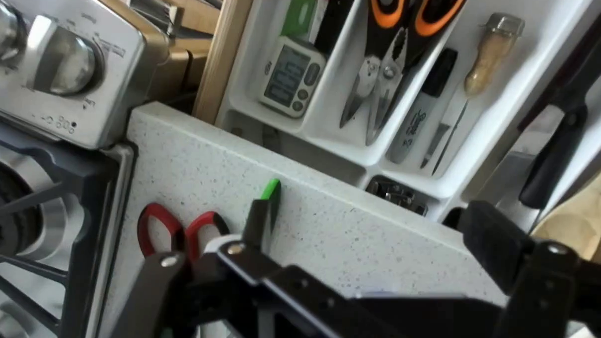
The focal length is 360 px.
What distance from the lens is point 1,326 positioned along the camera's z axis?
46.6 centimetres

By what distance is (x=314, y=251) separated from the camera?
13.11 inches

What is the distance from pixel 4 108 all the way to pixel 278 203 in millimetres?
238

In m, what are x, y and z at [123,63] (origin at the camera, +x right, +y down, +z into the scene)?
(-0.143, -0.085, 0.295)

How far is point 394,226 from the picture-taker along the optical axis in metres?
0.311

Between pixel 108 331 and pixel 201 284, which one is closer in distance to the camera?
pixel 201 284

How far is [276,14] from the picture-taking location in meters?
0.408

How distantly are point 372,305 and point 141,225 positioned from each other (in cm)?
30.7

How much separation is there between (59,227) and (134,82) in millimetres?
215

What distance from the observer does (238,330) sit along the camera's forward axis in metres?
0.111

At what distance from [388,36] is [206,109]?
0.202 meters

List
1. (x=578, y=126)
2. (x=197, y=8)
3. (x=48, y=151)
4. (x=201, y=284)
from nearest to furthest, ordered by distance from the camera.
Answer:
(x=201, y=284), (x=48, y=151), (x=578, y=126), (x=197, y=8)

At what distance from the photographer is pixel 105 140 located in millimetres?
302

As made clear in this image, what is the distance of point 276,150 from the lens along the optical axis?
44.0 centimetres

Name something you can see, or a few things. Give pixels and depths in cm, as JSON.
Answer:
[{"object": "scissors", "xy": [161, 216], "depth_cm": 33.7}, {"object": "knife", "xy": [273, 187], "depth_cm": 30.3}]

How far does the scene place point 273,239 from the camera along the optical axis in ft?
1.099

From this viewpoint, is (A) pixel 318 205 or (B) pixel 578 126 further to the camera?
(B) pixel 578 126

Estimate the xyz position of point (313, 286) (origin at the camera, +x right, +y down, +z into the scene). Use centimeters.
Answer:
(0.3, 2.9, 9.1)
